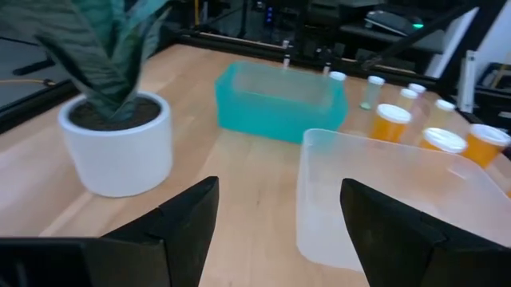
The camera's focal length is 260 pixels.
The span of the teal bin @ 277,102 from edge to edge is 0.182 meters.
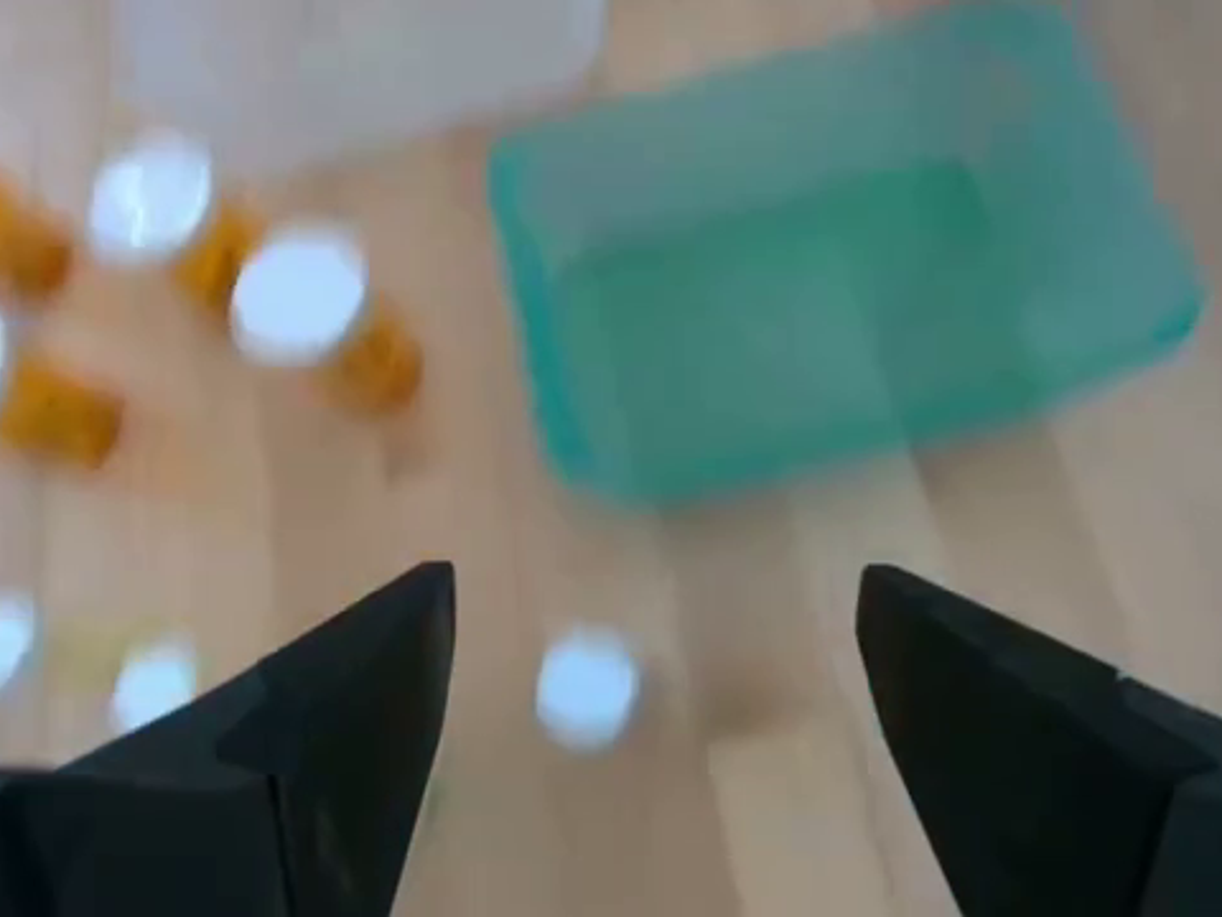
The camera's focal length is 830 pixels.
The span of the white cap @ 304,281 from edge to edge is 0.040 meters.
